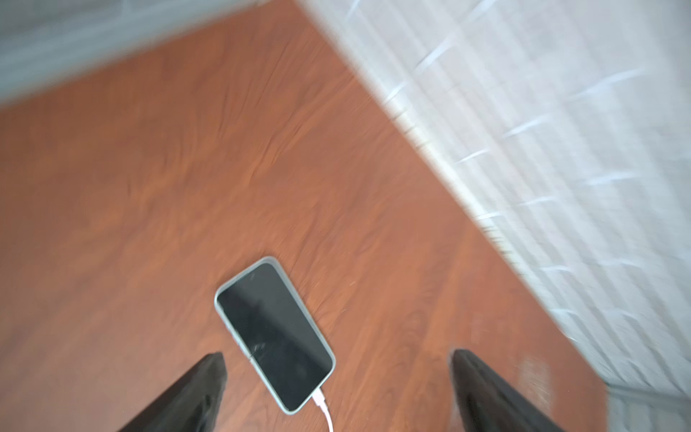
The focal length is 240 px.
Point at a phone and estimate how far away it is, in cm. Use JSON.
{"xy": [262, 311], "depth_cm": 26.9}
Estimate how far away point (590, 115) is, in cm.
34.2
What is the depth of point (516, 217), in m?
0.500
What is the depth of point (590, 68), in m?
0.313
